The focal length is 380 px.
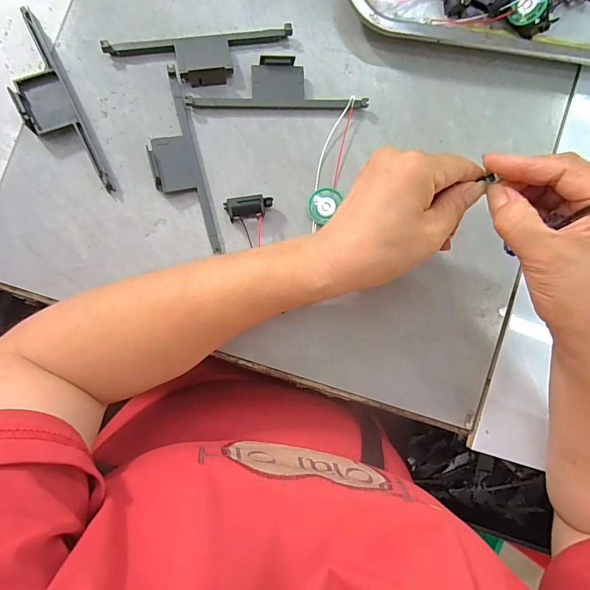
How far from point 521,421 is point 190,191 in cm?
32.5

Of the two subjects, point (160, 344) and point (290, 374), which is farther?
point (290, 374)

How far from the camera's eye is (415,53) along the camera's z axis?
0.318 metres

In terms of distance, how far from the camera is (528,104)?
0.332 m

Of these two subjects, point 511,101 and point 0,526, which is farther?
point 511,101

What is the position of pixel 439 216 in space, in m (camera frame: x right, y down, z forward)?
(0.086, -0.047, 0.227)

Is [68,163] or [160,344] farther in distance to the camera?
[68,163]

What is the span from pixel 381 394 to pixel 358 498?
0.106 meters

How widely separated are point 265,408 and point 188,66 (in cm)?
27.4

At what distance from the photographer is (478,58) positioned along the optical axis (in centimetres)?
32.6

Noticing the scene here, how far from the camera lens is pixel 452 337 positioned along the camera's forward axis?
31.8 centimetres

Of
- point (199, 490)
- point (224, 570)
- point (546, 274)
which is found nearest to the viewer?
point (224, 570)

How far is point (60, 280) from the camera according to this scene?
10.80 inches

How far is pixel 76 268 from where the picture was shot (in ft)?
0.910

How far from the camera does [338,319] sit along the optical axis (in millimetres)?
305

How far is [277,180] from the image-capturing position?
301mm

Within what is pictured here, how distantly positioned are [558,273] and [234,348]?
21.7 cm

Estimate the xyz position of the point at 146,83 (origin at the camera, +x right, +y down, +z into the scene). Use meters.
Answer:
(-0.112, -0.160, 0.290)

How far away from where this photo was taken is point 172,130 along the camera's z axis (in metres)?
0.289

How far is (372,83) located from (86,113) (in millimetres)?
221

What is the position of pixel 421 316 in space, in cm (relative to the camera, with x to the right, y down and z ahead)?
(10.3, 1.8, 31.3)

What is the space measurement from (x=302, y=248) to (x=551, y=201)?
16.4cm

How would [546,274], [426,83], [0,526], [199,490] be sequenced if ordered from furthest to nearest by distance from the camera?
[426,83] → [546,274] → [199,490] → [0,526]
